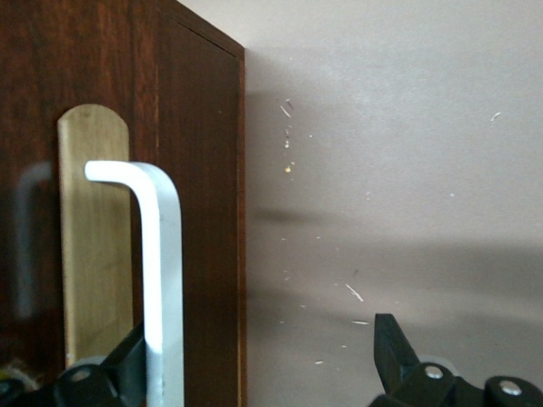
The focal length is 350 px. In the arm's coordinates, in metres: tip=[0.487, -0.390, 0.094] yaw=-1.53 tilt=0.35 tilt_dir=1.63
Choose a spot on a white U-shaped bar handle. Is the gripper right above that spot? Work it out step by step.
White U-shaped bar handle: at (150, 183)
Going straight down, the gripper lands at: (328, 263)
Gap right in the picture ≈ -0.025 m
Gap up in the picture ≈ 0.070 m
Picture right, in the arm's axes = (cos(yaw), sin(yaw)) = (cos(-1.53), sin(-1.53)) = (0.041, -0.999)
Picture up, in the arm's axes = (-sin(yaw), cos(yaw)) = (0.999, 0.041)
Move = gap right × picture right + gap up × picture up = -0.025 × (0.041, -0.999) + 0.070 × (0.999, 0.041) = (0.069, 0.028) m
Target = tip + move = (0.487, -0.390) + (0.069, 0.028) = (0.556, -0.362) m
Length of the move = √(0.069² + 0.028²) = 0.074 m
Lined up (within 0.02 m)? 0.074 ≥ 0.02, so no
